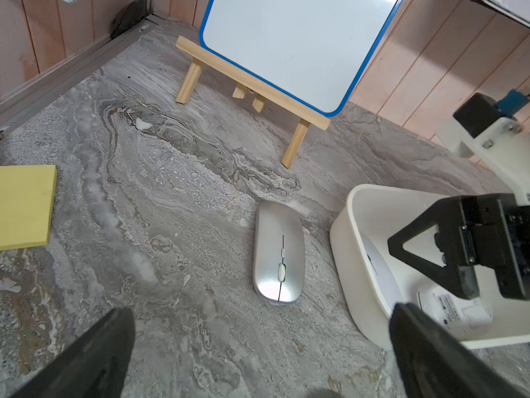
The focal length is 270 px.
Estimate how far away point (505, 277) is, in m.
0.171
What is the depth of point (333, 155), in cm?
44.8
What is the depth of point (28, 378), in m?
0.182
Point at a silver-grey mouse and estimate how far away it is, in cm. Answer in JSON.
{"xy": [278, 248], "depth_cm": 28.1}
